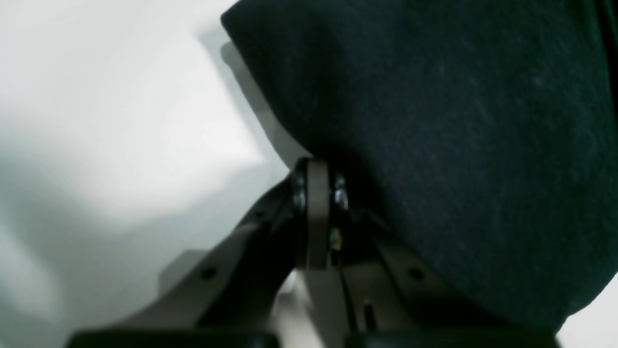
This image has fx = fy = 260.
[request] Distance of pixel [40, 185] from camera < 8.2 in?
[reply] Yes
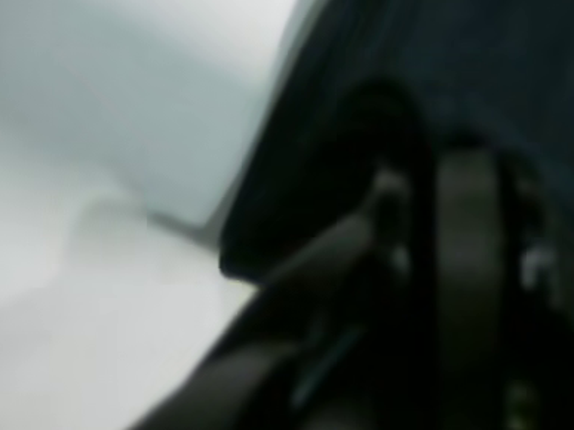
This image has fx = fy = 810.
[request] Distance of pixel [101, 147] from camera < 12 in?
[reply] Yes
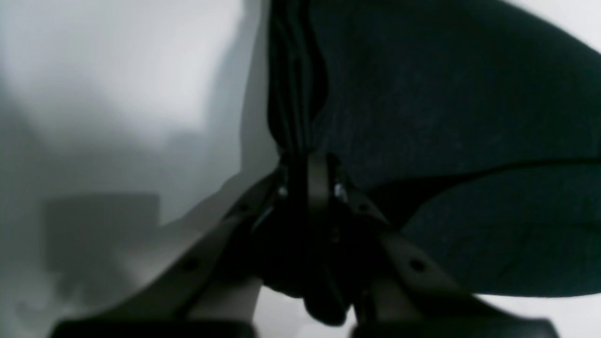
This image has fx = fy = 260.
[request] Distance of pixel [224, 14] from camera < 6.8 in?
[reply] Yes
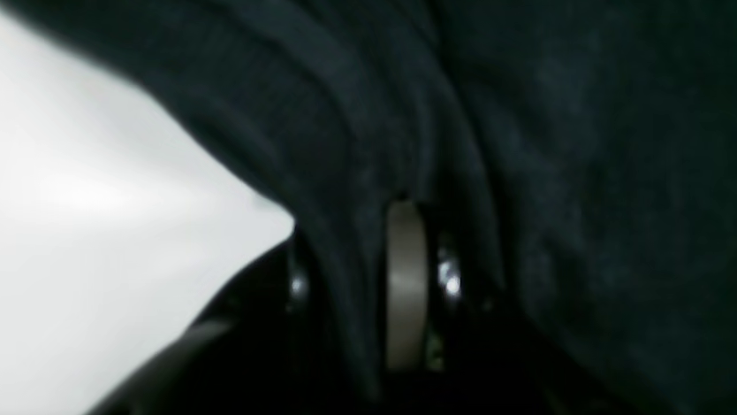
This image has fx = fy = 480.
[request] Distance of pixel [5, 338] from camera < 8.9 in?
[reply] Yes
